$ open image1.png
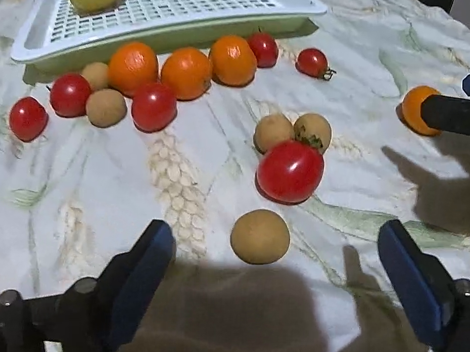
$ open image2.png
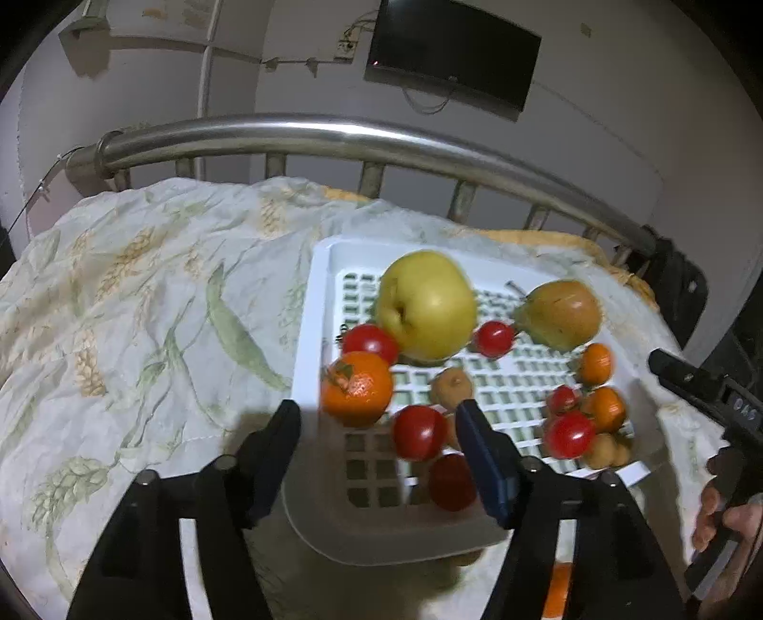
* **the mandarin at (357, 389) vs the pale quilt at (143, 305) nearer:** the mandarin
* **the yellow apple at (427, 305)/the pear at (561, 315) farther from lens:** the pear
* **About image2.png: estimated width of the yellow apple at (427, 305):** 6.1 cm
